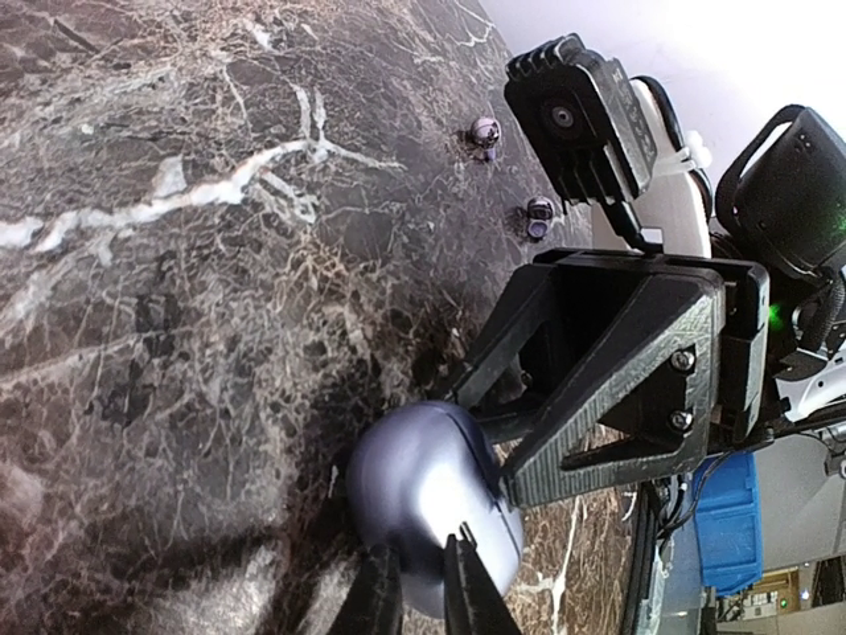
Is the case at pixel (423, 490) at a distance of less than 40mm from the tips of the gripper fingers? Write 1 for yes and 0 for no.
1
